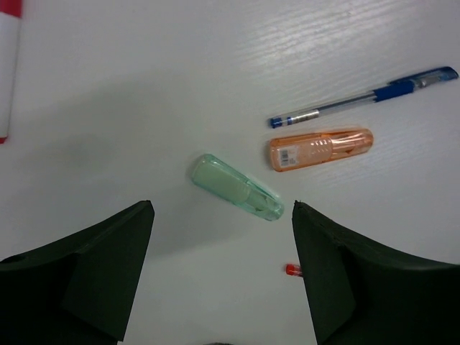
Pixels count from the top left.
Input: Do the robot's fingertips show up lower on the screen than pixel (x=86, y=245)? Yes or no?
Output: no
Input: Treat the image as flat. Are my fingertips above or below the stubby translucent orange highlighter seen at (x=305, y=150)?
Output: below
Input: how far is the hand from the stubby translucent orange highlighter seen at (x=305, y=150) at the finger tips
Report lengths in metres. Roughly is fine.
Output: 0.10 m
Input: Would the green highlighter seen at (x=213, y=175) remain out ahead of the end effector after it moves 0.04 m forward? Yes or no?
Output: yes
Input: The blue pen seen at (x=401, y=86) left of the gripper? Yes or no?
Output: no
